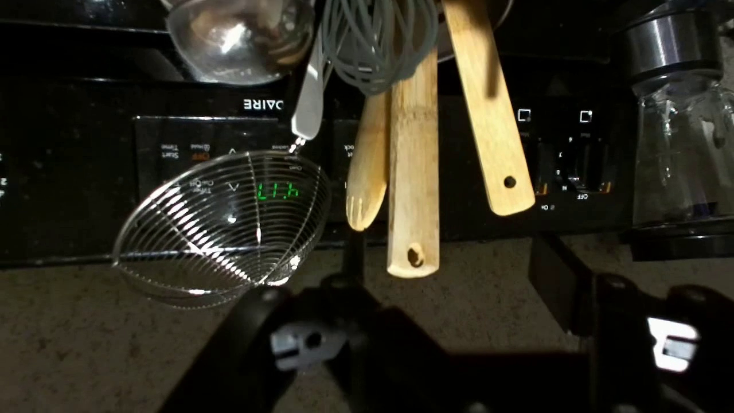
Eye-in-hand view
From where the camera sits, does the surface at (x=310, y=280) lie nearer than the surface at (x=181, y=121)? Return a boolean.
False
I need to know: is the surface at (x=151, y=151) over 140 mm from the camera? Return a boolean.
True
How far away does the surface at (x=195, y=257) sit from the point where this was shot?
Approximately 352 mm
